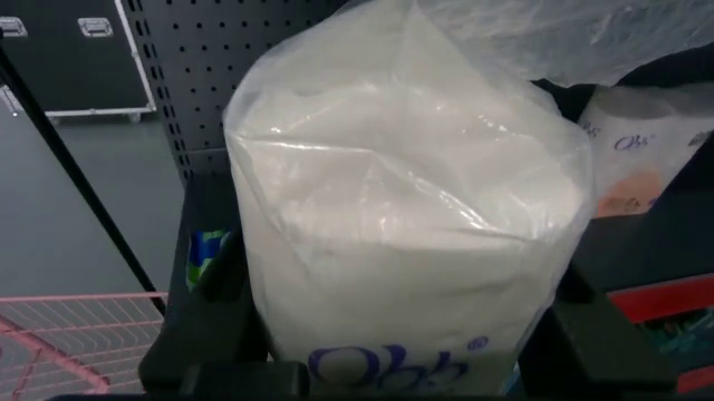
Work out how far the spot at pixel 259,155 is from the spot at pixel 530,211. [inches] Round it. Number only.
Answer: 2
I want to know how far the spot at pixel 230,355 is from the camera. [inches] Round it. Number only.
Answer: 3
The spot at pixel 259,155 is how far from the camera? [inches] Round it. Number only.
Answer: 3
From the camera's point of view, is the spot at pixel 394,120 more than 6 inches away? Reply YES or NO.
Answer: NO
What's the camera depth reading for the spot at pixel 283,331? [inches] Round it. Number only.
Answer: 3
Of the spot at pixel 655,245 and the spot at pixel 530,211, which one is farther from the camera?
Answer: spot at pixel 655,245
